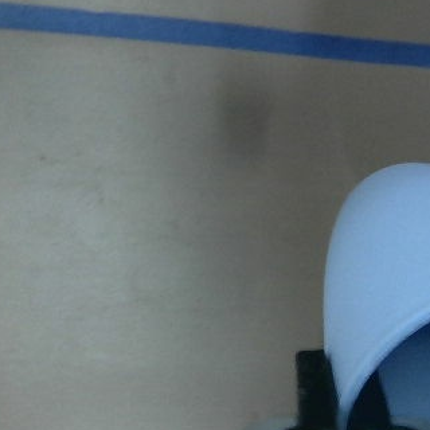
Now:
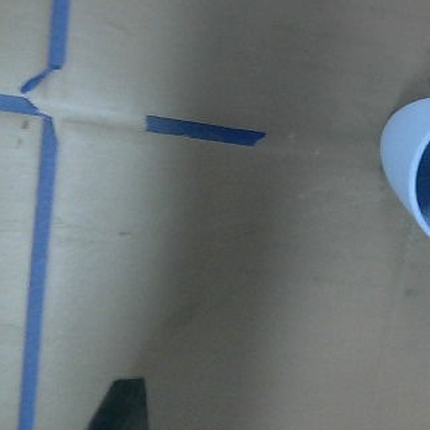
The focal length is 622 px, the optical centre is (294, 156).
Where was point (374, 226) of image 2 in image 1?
out of view
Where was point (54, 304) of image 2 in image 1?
out of view
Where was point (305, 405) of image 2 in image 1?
out of view
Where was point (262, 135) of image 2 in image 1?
out of view
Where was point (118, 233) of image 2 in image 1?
out of view
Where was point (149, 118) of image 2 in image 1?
out of view
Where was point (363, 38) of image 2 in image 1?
out of view
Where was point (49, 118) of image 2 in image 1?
out of view
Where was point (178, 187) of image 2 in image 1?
out of view
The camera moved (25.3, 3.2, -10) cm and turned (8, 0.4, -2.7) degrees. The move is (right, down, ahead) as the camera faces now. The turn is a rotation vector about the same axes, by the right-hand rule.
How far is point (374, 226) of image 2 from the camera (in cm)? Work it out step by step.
Match in image 1: out of view, so can't triangulate
Depth by eye ≈ 42.1 cm
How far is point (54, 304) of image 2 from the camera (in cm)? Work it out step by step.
Match in image 1: out of view, so can't triangulate
Depth by eye ≈ 40.8 cm
